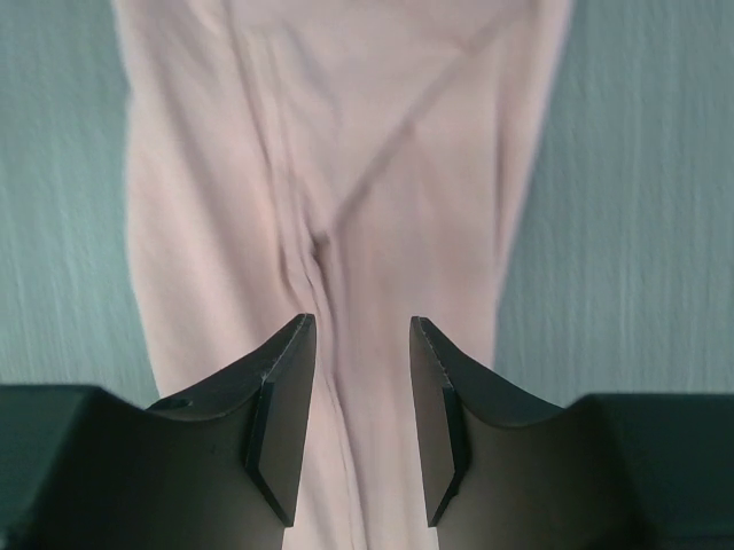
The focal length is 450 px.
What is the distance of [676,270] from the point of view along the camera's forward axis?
272mm

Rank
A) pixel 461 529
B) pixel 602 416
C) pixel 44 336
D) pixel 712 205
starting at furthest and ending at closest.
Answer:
pixel 712 205 → pixel 44 336 → pixel 461 529 → pixel 602 416

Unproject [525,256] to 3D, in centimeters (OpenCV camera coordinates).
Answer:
(9.0, -1.1, 25.7)

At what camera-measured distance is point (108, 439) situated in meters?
0.038

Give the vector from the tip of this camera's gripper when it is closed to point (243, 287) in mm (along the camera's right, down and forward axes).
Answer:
(-63, -11, 86)

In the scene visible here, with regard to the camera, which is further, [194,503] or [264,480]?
[264,480]

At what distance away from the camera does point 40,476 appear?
31mm

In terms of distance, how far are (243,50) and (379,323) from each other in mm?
156

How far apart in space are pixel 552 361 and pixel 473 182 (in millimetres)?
117

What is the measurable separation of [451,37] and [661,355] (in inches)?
9.00

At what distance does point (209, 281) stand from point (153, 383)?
0.062m

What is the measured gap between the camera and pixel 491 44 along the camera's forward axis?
0.781 ft

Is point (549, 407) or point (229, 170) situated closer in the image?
point (549, 407)

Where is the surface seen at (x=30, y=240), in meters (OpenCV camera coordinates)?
(-0.166, -0.017, 0.217)

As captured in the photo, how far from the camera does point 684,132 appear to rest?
10.29 inches

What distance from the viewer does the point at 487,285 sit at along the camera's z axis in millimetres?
255

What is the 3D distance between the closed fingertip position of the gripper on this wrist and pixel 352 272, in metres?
0.095

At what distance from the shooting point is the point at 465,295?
0.253 m

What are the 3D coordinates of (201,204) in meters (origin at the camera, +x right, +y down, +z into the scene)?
(-0.085, -0.036, 0.227)

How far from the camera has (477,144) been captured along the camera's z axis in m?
0.244

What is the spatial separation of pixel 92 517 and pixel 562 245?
26.3 centimetres

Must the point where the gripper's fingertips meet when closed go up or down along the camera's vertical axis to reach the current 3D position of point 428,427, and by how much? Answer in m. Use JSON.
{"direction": "down", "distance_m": 0.019}

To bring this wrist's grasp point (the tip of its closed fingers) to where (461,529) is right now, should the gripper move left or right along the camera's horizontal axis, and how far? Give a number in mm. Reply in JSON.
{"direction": "right", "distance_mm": 19}

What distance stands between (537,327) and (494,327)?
2.7 cm

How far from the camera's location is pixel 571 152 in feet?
0.829

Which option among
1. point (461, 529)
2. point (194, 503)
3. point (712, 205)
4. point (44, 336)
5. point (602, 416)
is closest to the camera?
point (602, 416)
